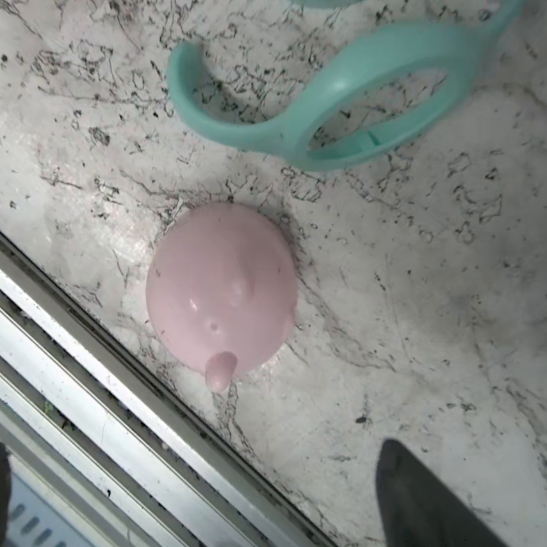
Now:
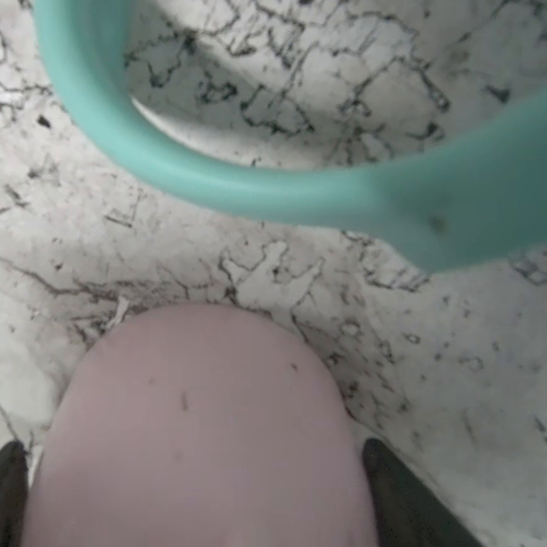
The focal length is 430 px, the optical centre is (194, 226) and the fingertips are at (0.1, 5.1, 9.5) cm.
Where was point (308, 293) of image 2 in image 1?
[266, 200]
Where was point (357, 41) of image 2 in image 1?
[287, 89]
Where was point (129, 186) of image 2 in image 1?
[189, 145]
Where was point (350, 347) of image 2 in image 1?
[285, 229]
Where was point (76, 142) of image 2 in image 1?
[168, 124]
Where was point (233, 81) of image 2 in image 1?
[236, 102]
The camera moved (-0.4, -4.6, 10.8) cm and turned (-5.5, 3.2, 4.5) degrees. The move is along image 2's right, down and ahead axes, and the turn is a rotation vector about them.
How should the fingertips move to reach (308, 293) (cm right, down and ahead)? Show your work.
In image 1: (266, 200)
Lens distortion: small
Without the rotation = (266, 200) rotated by (5.5, -3.2, -4.5) degrees = (238, 154)
Disparity in y = 154 - 293 = -139 px
Pixels from centre = 154 - 226 = -72 px
Depth = (focal length × move down - pixels from centre × move ahead) / disparity = (430 × (-4.6) - (-72) × 10.8) / (-139) = (-1978 - (-777.6)) / (-139) = -1200.4 / (-139) = 8.6 cm
Right of the camera = (x - centre x) × depth / focal length = (308 - 194) × 8.6 / 430 = 2.3 cm
Down from the camera = (y - centre y) × depth / focal length = (293 - 226) × 8.6 / 430 = 1.3 cm
From the fingertips = (right, down, depth) - fingertips = (2.3, 1.3, 8.6) - (0.1, 5.1, 9.5) = (2.2, -3.8, -0.9) cm
Between the fingers? no
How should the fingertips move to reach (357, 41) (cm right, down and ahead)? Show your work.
In image 1: (287, 89)
Lens distortion: small
Without the rotation = (287, 89) rotated by (5.5, -3.2, -4.5) degrees = (252, 37)
Disparity in x = 252 - 357 = -105 px
Pixels from centre = 252 - 194 = 58 px
Depth = (focal length × move right - pixels from centre × move ahead) / disparity = (430 × (-0.4) - 58 × 10.8) / (-105) = (-172 - 626.4) / (-105) = -798.4 / (-105) = 7.6 cm
Right of the camera ≈ 2.9 cm
Down from the camera ≈ -3.0 cm
From the fingertips = (right, down, depth) - fingertips = (2.9, -3.0, 7.6) - (0.1, 5.1, 9.5) = (2.8, -8.1, -1.9) cm
Between the fingers? no
